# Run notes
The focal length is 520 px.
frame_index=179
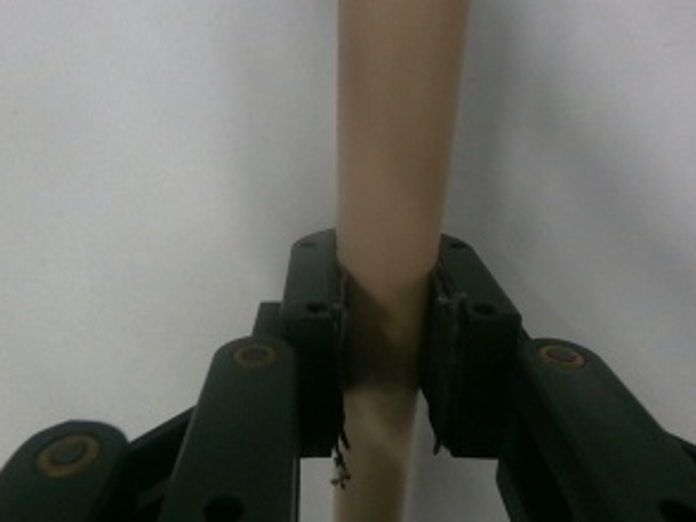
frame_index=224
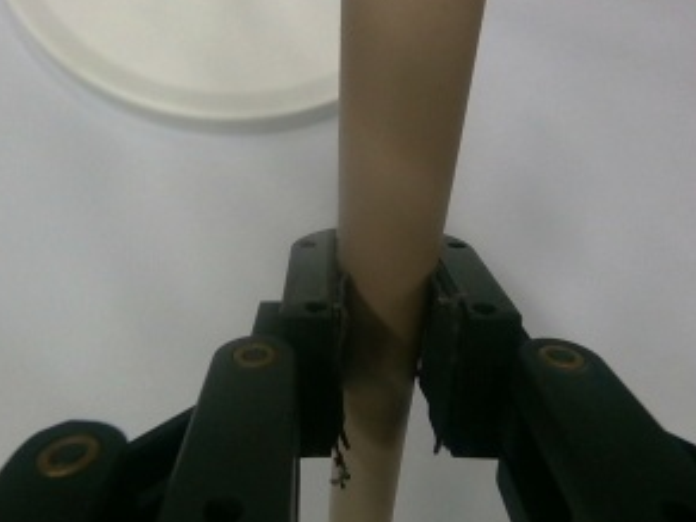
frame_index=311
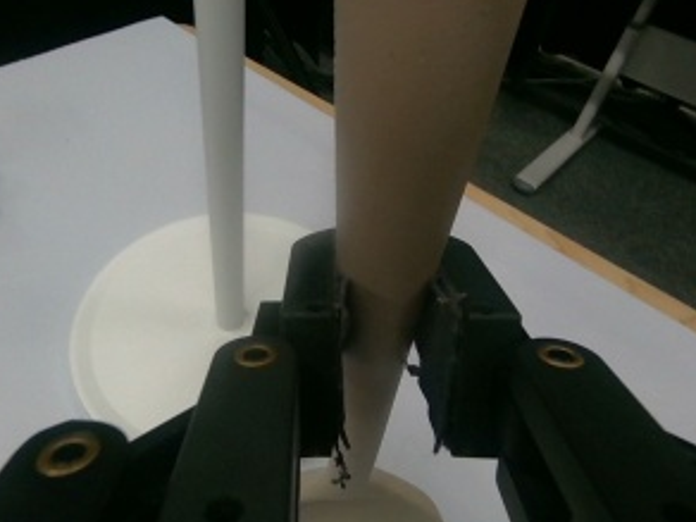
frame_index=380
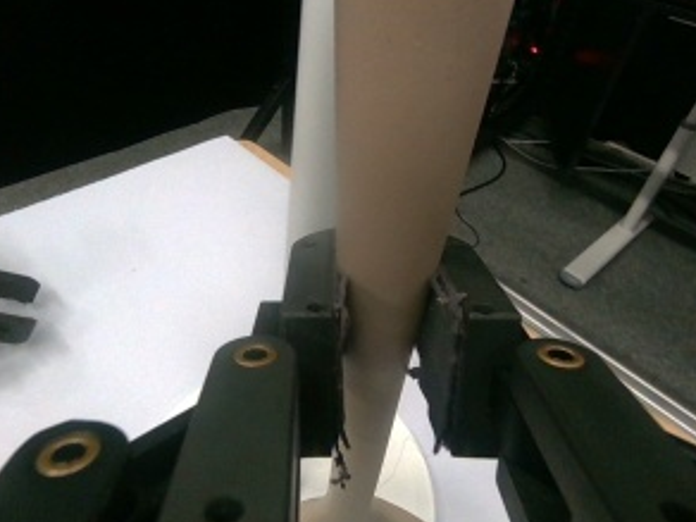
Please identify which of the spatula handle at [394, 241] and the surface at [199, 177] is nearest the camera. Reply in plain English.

Looking at the spatula handle at [394, 241] and the surface at [199, 177], what sits nearer the lens is the spatula handle at [394, 241].

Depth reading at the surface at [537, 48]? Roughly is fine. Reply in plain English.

The camera depth at the surface at [537, 48] is 1.94 m.

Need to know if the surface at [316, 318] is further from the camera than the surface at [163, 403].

no

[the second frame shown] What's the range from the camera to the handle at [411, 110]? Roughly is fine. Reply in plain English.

The handle at [411, 110] lies at roughly 0.07 m from the camera.

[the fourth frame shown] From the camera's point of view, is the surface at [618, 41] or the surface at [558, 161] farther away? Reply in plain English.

Of the pair the surface at [558, 161] and the surface at [618, 41], the one farther out is the surface at [558, 161].

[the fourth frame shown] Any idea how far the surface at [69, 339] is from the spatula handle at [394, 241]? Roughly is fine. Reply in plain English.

From the surface at [69, 339] to the spatula handle at [394, 241] it is 0.44 m.

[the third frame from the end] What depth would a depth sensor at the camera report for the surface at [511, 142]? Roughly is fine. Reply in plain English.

The distance between the lens and the surface at [511, 142] is 0.23 m.

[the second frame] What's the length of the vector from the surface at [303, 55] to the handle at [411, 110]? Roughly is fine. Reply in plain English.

The 3D distance between the surface at [303, 55] and the handle at [411, 110] comes to 0.16 m.

